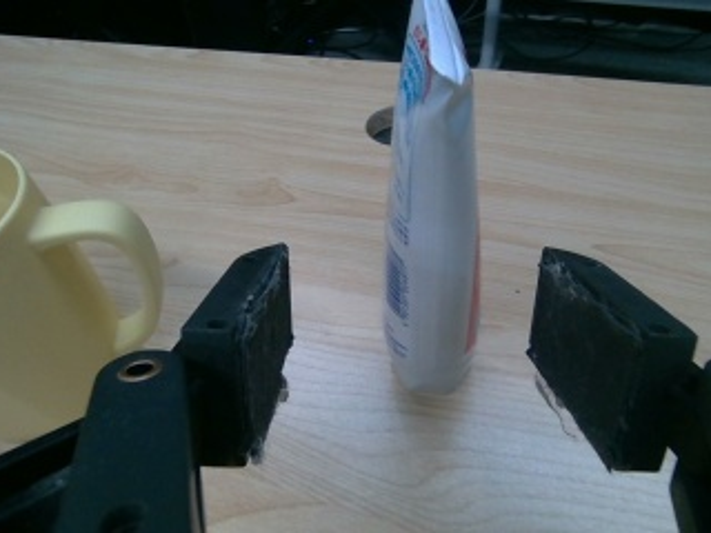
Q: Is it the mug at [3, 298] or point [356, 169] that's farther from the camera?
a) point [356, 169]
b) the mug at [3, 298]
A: a)
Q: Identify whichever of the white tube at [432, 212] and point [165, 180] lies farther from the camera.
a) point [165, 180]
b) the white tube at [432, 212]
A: a)
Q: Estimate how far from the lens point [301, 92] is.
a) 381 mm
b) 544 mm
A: a)
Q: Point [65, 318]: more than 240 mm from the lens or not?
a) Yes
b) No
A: b)
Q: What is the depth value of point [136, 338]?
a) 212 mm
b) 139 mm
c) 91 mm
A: a)
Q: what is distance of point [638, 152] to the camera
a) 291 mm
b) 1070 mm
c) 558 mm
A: a)
